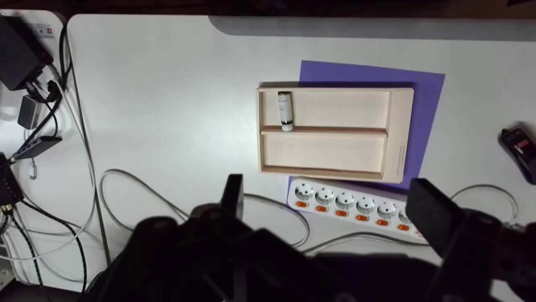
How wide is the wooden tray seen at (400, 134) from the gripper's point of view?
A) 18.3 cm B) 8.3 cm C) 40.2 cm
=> A
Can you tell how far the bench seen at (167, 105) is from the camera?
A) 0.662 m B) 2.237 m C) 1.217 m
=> A
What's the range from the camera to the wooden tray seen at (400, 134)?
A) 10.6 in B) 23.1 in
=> B
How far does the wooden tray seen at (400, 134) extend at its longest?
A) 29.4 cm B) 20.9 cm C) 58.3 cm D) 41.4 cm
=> A
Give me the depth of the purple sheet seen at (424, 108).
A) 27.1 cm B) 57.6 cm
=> B
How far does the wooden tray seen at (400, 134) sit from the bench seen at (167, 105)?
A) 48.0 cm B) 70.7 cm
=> A
